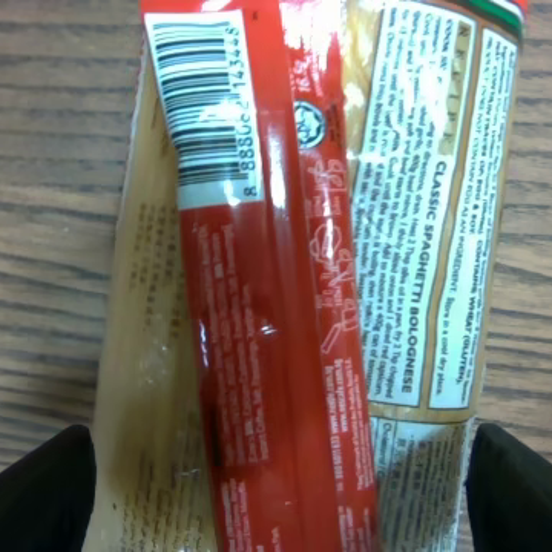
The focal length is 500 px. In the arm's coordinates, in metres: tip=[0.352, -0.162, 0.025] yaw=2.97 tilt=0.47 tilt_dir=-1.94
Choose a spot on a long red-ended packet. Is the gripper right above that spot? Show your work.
Long red-ended packet: pixel (292, 473)
Going straight down, the gripper lands at: (270, 453)
Gap right in the image: about 0.002 m
Gap up in the image: about 0.000 m
Image right, in the arm's axes = (cos(yaw), sin(yaw)) = (cos(2.97), sin(2.97)) = (-0.985, 0.171)
Image up, in the arm's axes = (-sin(yaw), cos(yaw)) = (-0.171, -0.985)
Move = gap right * image right + gap up * image up = 0.002 * (-0.985, 0.171) + 0.000 * (-0.171, -0.985) = (-0.002, 0.000) m
Target = tip + move = (0.352, -0.162) + (-0.002, 0.000) = (0.350, -0.162) m
Length of the move = sqrt((-0.002)^2 + 0.000^2) = 0.002 m
Lined up (within 0.02 m)? 0.002 < 0.02, so yes
